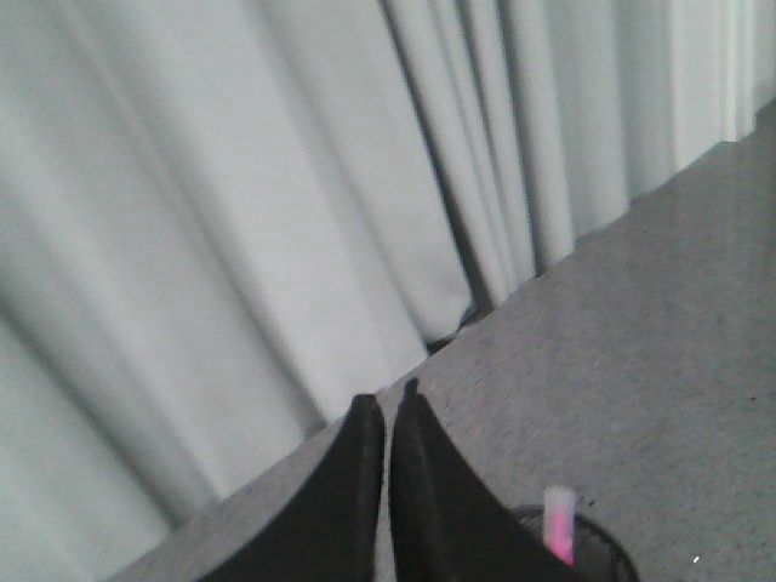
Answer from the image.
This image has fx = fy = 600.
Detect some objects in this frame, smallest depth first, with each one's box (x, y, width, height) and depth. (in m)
black round container: [513, 504, 126, 78]; 0.303 m
pink and white marker: [543, 486, 33, 79]; 0.311 m
white curtain: [0, 0, 776, 581]; 0.460 m

